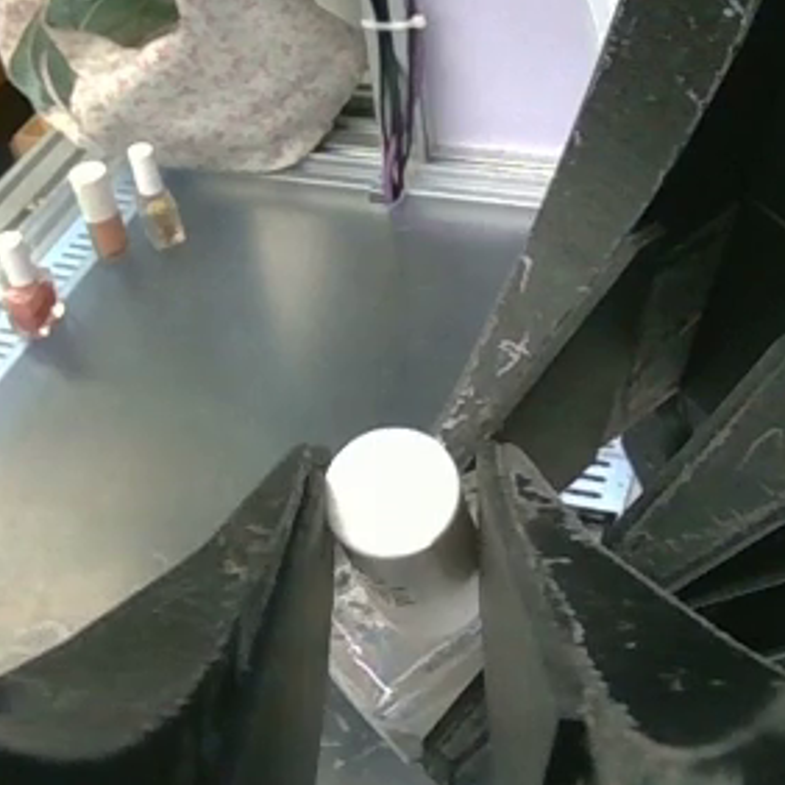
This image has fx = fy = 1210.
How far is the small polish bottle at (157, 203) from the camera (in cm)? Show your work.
Real span ≈ 7.3 cm
Opposite edges: (140, 142), (170, 246)
Span in pixels = √((170 - 140)² + (246 - 142)²) = 108 px
Distance = focal length · real span / span in pixels = 1210 · 7.3 / 108 = 81.8 cm
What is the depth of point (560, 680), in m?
0.077
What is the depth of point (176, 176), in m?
0.858
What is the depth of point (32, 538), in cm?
62.1
